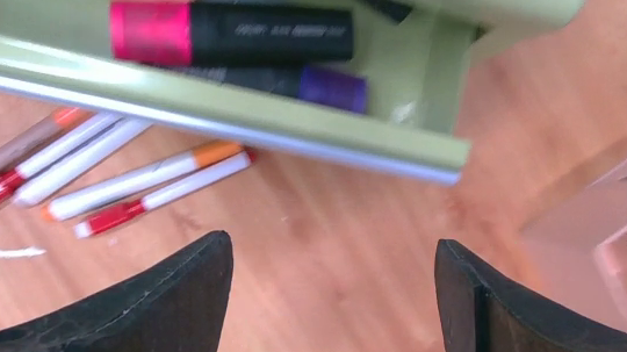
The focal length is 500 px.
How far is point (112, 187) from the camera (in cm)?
29.9
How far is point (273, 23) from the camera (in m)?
0.219
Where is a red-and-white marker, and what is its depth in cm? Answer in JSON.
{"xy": [119, 214], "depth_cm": 29.6}
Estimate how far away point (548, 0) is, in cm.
17.2
